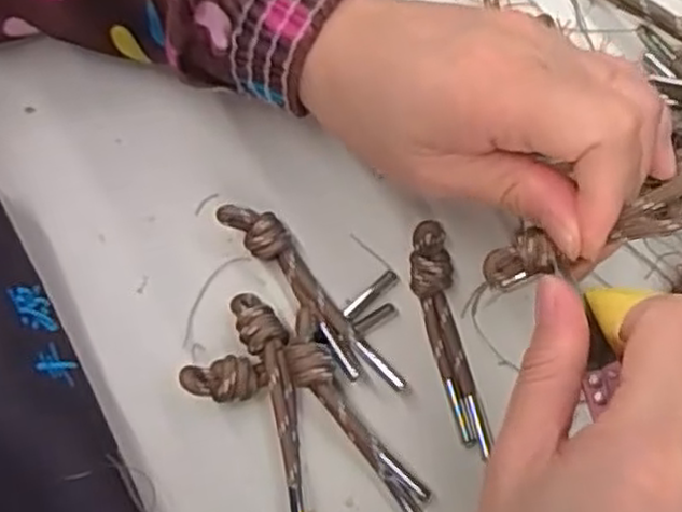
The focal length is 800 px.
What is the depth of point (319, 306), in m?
0.290
